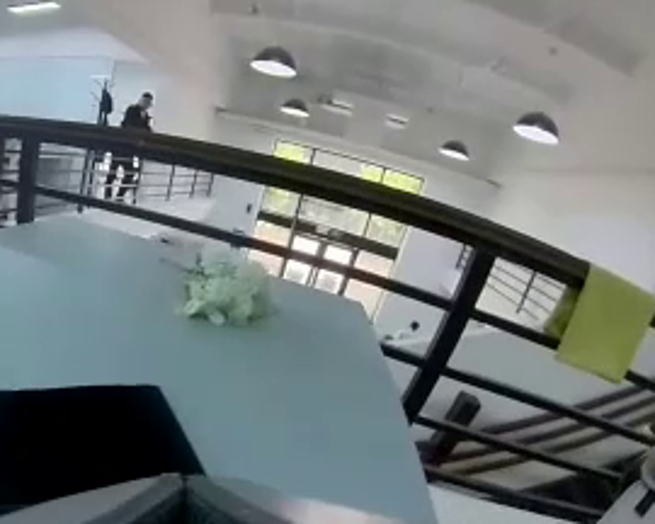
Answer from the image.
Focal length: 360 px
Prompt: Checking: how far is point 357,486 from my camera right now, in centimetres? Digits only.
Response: 30.0

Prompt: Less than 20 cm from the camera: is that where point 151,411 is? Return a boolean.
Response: False

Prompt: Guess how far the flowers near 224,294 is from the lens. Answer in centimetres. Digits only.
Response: 50.2

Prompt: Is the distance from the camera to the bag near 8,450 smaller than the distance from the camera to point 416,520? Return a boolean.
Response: True

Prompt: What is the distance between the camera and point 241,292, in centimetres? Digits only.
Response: 52.6

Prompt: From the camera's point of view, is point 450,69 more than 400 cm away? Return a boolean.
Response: True

